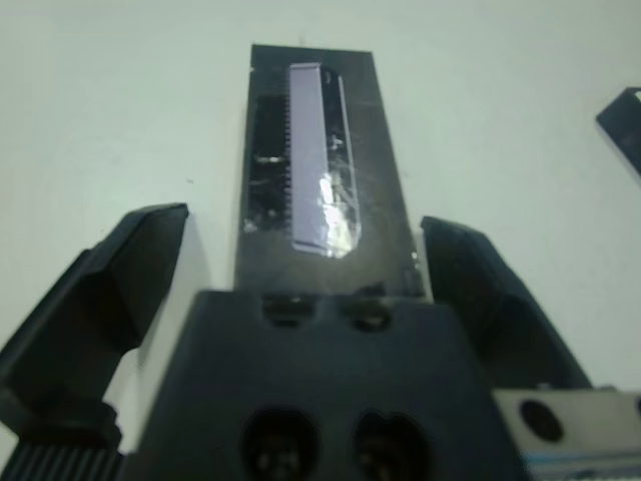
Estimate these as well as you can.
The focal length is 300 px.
<question>Of the spot at pixel (149, 205) and the spot at pixel (94, 77), which sits deeper in the scene? Answer in a sentence.</question>
<answer>The spot at pixel (94, 77) is the farther one.</answer>
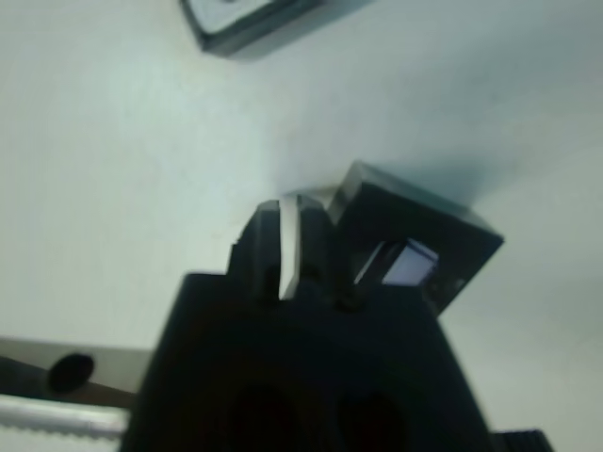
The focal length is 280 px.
<question>Of the spot at pixel (268, 44) and the spot at pixel (27, 170), which sits deeper in the scene? Answer in a sentence.</question>
<answer>The spot at pixel (27, 170) is the farther one.</answer>
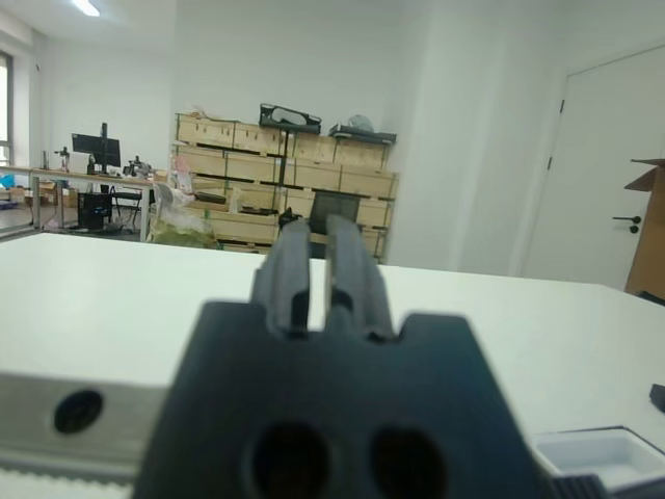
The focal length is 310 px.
<question>Of the spot at pixel (569, 229) and the spot at pixel (33, 221), which sits deeper in the scene? Answer in a sentence.</question>
<answer>The spot at pixel (33, 221) is the farther one.</answer>
